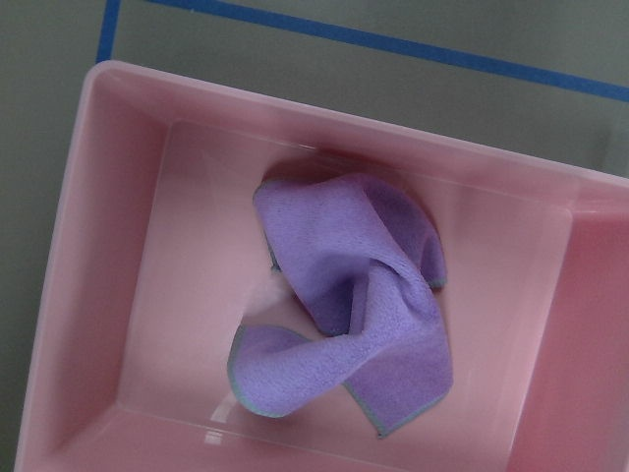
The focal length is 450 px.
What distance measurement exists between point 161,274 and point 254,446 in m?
0.145

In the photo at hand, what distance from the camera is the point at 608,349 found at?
274 millimetres

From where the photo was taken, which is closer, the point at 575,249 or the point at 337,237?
the point at 337,237

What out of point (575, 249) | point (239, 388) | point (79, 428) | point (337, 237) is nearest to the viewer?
point (239, 388)

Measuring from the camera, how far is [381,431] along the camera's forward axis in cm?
33.4

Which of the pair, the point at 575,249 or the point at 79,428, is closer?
the point at 79,428

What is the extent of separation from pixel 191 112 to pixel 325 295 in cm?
14.7

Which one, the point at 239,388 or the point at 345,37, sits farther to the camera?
the point at 345,37

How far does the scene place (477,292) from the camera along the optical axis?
33.4 centimetres

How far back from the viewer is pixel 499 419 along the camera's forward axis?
0.342m

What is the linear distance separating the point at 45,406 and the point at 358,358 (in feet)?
0.589

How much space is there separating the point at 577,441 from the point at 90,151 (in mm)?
334

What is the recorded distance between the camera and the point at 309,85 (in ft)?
1.070

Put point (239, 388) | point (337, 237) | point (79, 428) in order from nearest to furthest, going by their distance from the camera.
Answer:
point (239, 388) < point (337, 237) < point (79, 428)

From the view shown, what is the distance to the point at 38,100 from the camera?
1.079 feet

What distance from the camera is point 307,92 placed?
0.326 meters

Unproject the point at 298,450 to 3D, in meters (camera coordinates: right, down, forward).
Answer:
(-0.013, 0.163, 0.342)

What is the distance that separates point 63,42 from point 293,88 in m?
0.169

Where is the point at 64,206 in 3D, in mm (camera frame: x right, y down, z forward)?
(-129, -15, 233)

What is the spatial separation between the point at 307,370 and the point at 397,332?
1.99 inches

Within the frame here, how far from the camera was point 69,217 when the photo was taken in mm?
238

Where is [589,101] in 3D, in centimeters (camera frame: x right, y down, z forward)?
(19.7, -9.5, 32.6)

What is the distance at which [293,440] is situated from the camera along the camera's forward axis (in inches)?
13.53
